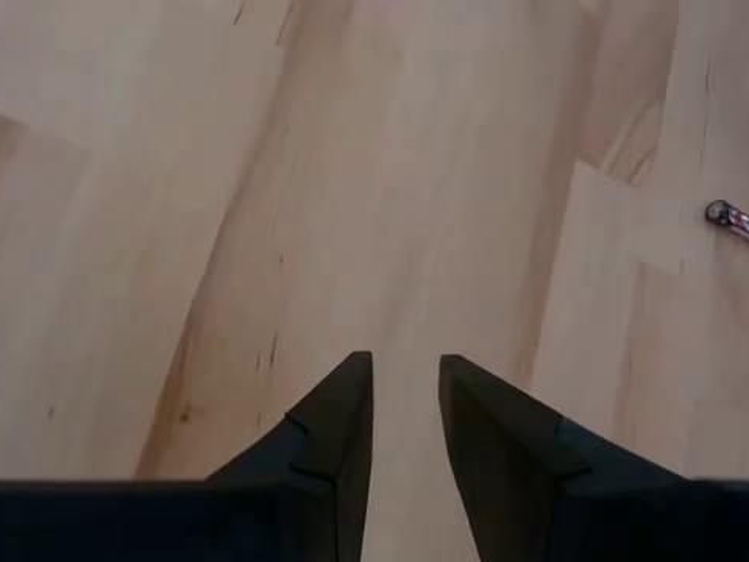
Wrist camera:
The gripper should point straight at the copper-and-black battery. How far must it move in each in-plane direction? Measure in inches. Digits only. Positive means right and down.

7.0, -0.1

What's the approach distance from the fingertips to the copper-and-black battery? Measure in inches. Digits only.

6.2

